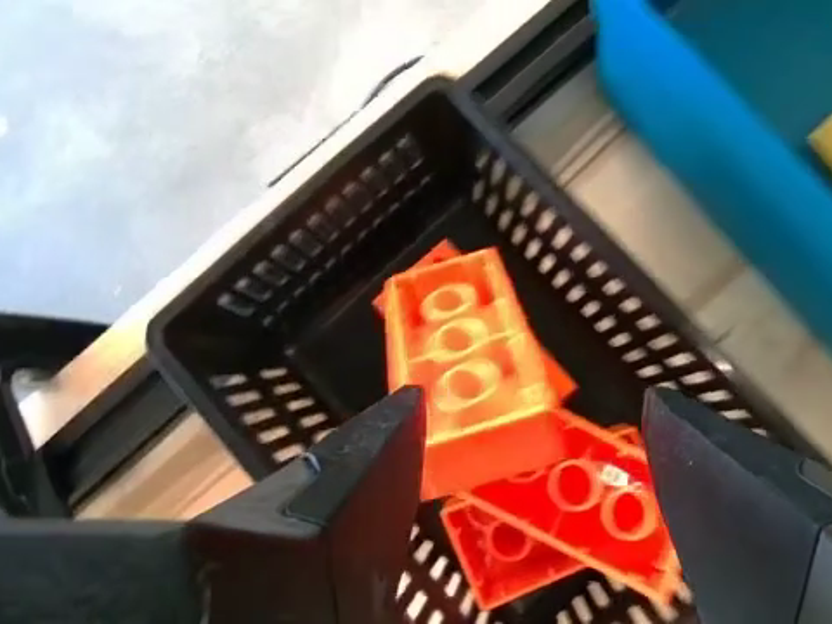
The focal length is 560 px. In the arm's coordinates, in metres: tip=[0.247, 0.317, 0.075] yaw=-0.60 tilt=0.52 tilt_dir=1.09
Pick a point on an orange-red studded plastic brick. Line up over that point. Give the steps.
Orange-red studded plastic brick: at (461, 363)
Going straight down, the gripper lands at: (542, 414)
Gap right in the image: about -0.020 m
Gap up in the image: about 0.013 m
Image right, in the arm's axes = (cos(yaw), sin(yaw)) = (cos(-0.60), sin(-0.60)) = (0.825, -0.565)
Image up, in the arm's axes = (-sin(yaw), cos(yaw)) = (0.565, 0.825)
Move = gap right * image right + gap up * image up = -0.020 * (0.825, -0.565) + 0.013 * (0.565, 0.825) = (-0.009, 0.022) m
Goal = tip + move = (0.247, 0.317) + (-0.009, 0.022) = (0.238, 0.339) m
Length of the move = sqrt((-0.009)^2 + 0.022^2) = 0.024 m
Lined up to begin with (within 0.02 m)? 0.024 >= 0.02, so no
